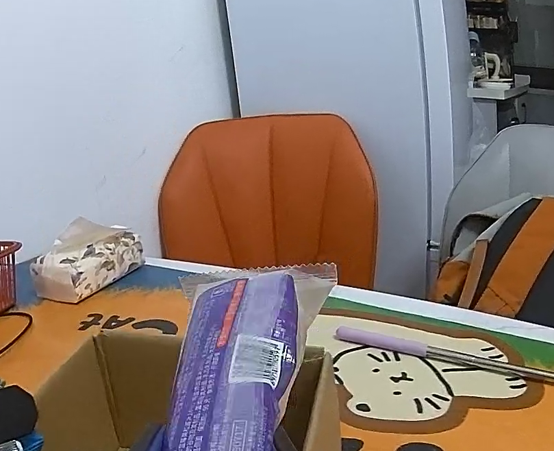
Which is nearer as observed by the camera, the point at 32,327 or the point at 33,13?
the point at 32,327

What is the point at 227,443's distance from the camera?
4.42 inches

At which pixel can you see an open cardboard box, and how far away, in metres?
[123, 382], 0.319 metres

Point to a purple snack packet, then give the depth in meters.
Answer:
[233,388], 0.126 meters

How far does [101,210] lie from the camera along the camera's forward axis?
0.996 metres

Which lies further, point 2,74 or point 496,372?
point 2,74

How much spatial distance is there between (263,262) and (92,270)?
575 millimetres

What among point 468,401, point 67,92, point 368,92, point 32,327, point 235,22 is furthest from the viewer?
point 235,22

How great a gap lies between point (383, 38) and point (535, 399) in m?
0.890

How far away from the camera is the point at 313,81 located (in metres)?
1.179

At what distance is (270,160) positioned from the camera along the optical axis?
3.838ft

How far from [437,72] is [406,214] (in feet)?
1.086

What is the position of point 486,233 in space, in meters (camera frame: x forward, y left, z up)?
(0.803, -0.348, -0.002)

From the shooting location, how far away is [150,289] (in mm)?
645

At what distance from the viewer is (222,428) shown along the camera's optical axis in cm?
11.6

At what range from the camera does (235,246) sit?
3.820 ft

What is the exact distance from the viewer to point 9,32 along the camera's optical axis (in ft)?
2.560

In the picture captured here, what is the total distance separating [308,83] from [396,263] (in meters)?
0.469

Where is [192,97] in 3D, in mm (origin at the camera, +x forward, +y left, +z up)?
(1199, 194, 311)
